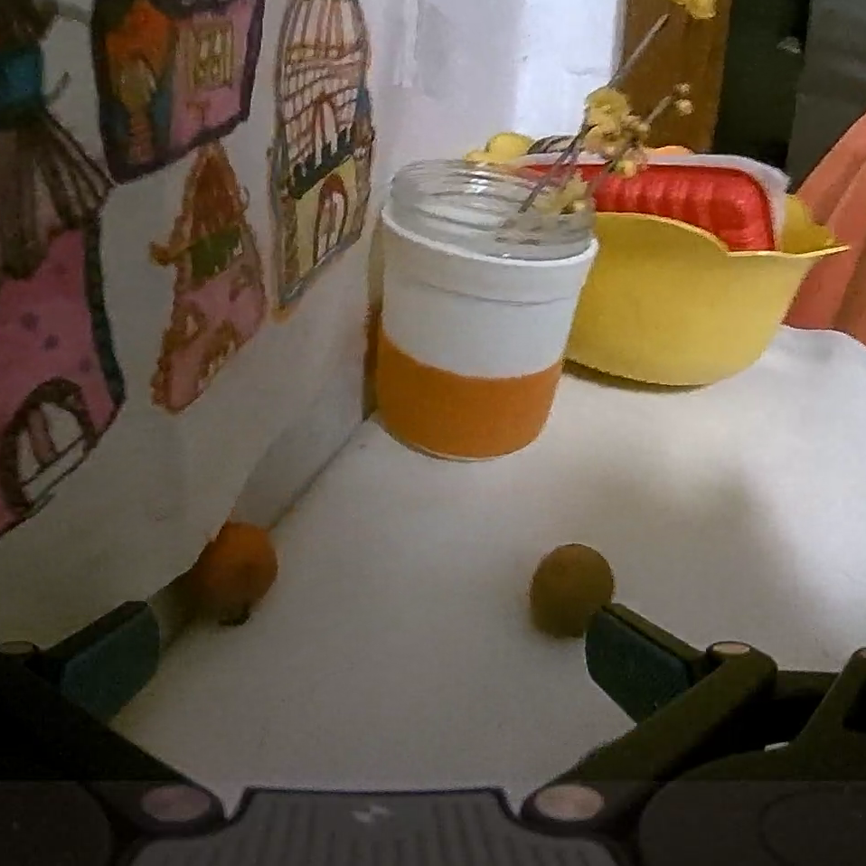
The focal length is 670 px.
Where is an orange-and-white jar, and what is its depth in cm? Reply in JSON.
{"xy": [480, 326], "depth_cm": 23.3}
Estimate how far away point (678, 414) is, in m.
0.32
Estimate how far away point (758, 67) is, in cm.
50.1
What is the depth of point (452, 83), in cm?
29.2
